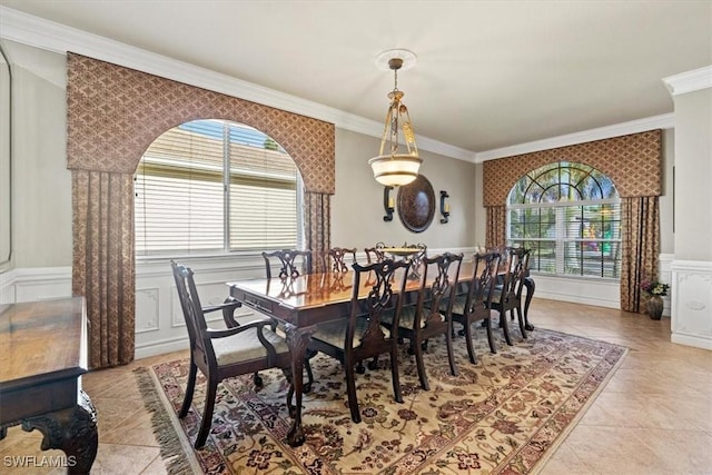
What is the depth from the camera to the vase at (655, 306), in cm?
442.6
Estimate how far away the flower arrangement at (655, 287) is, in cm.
452.3
